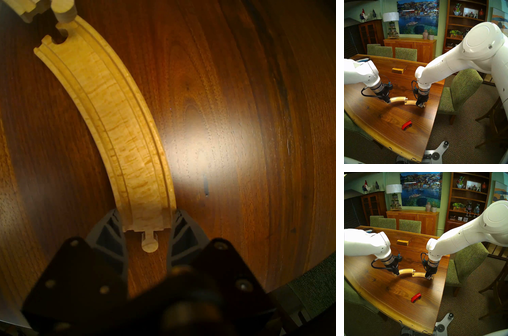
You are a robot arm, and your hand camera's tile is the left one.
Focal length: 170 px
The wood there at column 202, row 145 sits 121 mm from the camera.
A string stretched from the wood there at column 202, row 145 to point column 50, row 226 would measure 132 mm.
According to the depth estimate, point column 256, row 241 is 138 mm from the camera.
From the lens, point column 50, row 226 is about 113 mm away.
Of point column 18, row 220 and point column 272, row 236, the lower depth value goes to point column 18, row 220.
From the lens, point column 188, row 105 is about 116 mm away.
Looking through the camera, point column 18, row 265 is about 112 mm away.
